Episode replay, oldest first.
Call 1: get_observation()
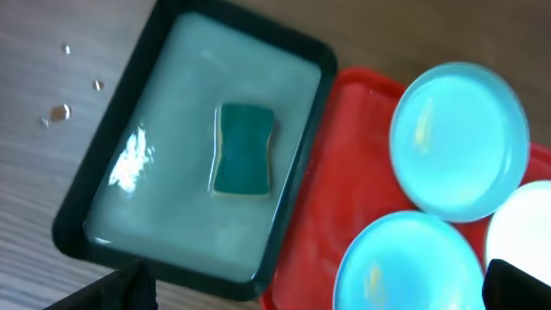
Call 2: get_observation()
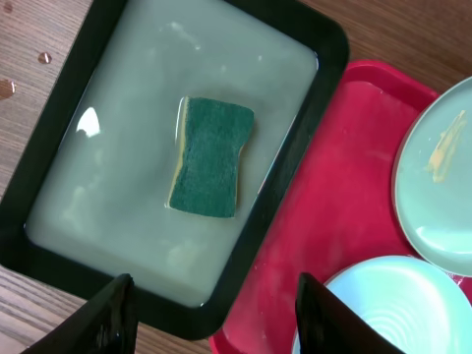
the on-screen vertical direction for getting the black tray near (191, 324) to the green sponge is up
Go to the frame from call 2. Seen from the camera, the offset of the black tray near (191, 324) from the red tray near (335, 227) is 13.1 cm to the left, 7.6 cm down and 2.9 cm back.
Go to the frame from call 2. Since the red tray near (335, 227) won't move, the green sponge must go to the right in the image to meet it.
